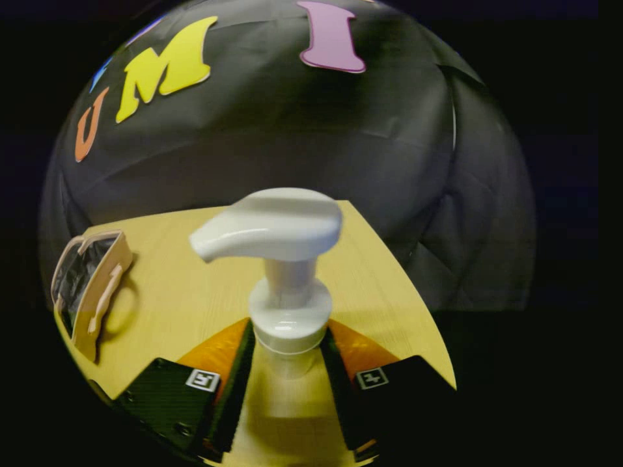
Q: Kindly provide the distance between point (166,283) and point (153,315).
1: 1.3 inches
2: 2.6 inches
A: 2
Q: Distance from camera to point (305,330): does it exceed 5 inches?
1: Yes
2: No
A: 2
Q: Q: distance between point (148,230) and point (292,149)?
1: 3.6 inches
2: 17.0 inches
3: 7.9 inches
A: 2
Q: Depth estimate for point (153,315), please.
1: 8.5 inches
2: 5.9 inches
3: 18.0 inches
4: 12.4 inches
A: 1
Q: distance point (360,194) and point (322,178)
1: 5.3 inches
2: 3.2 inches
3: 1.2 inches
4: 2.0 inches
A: 1
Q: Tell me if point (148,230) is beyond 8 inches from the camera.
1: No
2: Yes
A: 2
